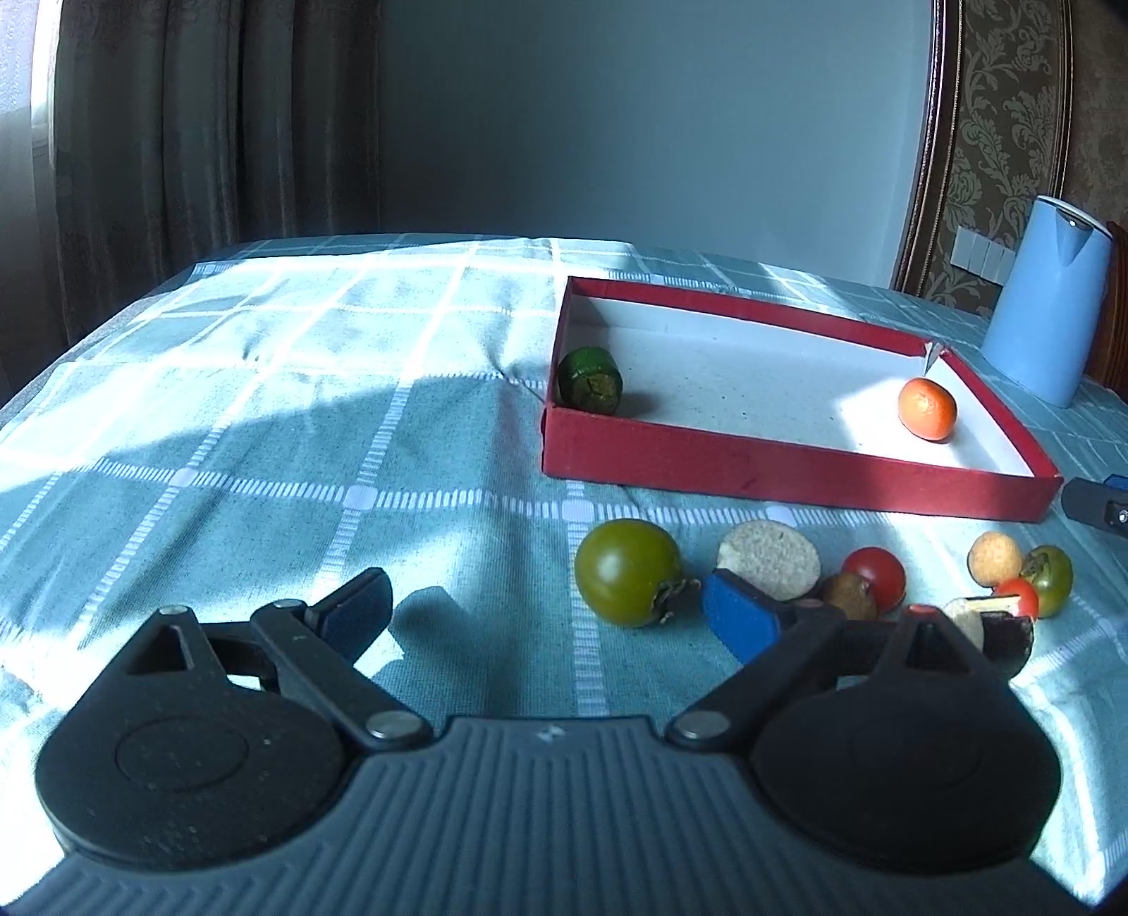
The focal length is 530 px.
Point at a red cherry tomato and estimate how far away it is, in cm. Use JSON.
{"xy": [875, 576], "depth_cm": 16.2}
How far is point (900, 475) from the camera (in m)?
0.203
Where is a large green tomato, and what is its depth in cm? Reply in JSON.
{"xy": [626, 582], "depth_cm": 15.1}
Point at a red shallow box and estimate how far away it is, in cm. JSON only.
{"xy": [790, 462], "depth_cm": 20.5}
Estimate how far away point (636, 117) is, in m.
0.948
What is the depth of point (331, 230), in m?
1.057
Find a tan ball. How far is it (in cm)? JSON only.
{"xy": [995, 559], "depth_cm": 17.1}
